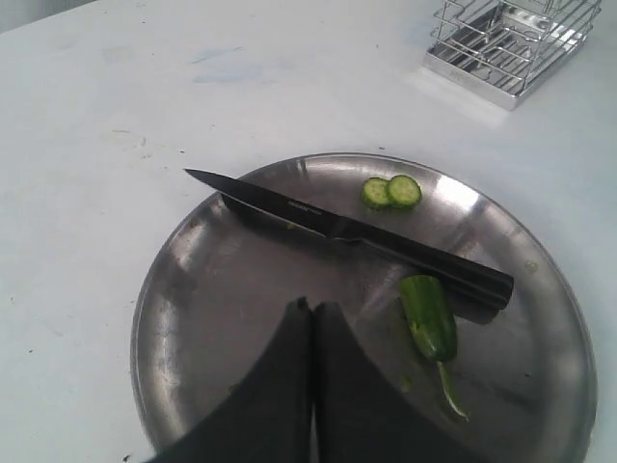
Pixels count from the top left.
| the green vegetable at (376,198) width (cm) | 1.8 |
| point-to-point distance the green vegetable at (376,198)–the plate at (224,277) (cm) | 12.4 |
